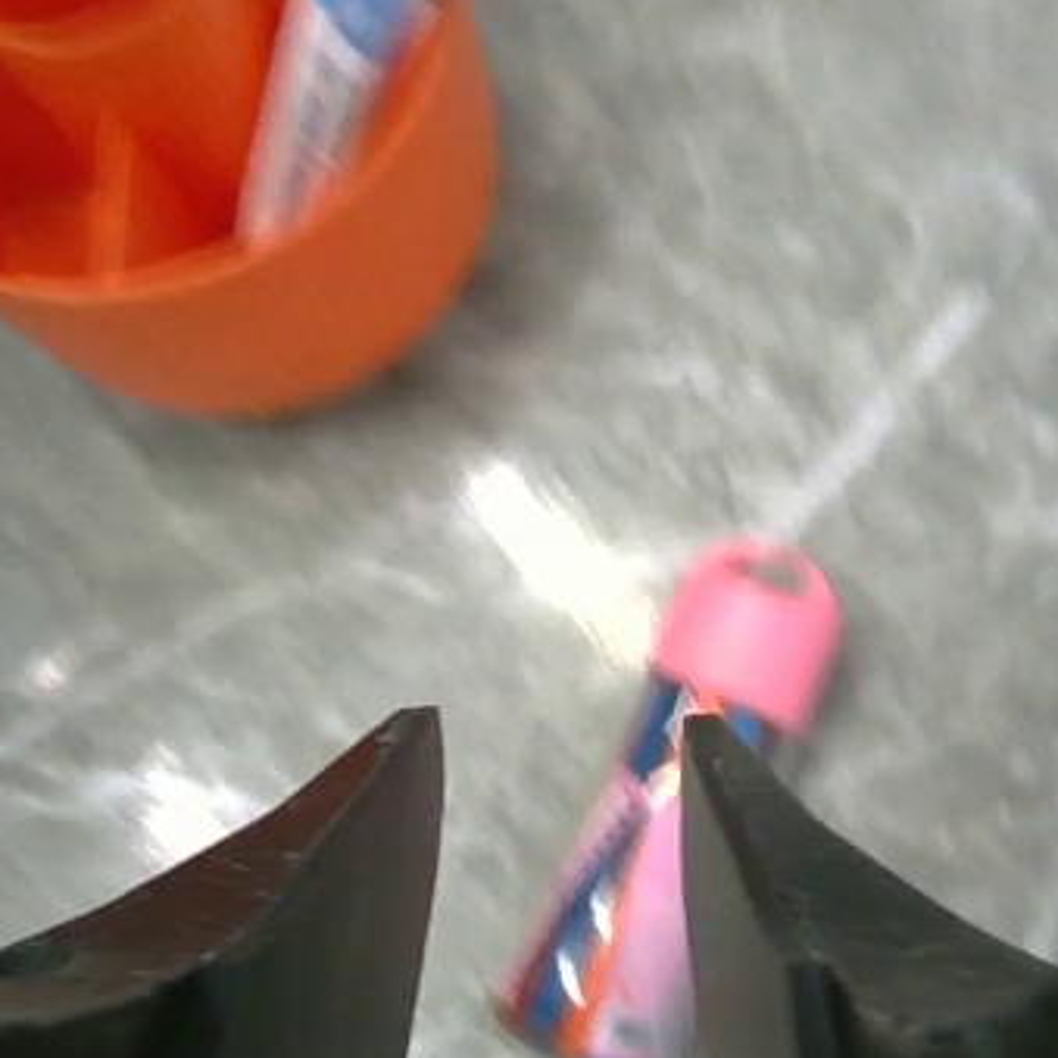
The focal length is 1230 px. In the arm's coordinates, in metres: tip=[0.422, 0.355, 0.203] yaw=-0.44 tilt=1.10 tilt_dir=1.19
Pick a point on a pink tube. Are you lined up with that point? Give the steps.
Pink tube: pixel (631, 925)
Going straight down, the gripper lands at: (645, 802)
Gap right in the picture ≈ -0.002 m
Gap up in the picture ≈ -0.028 m
Picture right, in the arm's axes = (cos(yaw), sin(yaw)) = (cos(-0.44), sin(-0.44)) = (0.905, -0.426)
Picture up, in the arm's axes = (-sin(yaw), cos(yaw)) = (0.426, 0.905)
Move = gap right × picture right + gap up × picture up = -0.002 × (0.905, -0.426) + (-0.028) × (0.426, 0.905) = (-0.014, -0.024) m
New position = tip + move = (0.422, 0.355) + (-0.014, -0.024) = (0.408, 0.331) m
Distance to move = √((-0.014)² + (-0.024)²) = 0.028 m
Lined up (within 0.02 m)? 0.028 ≥ 0.02, so no
